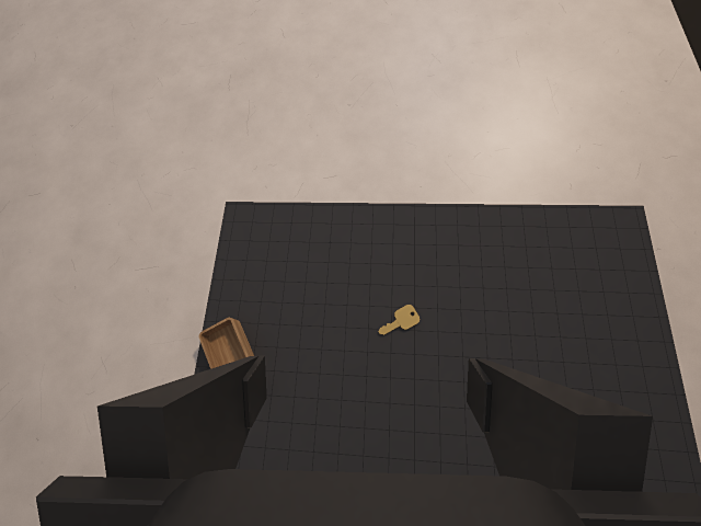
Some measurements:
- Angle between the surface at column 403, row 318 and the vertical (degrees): 89
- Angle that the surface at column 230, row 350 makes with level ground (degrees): 0
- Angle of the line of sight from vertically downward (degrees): 19
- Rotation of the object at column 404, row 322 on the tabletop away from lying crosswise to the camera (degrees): 28
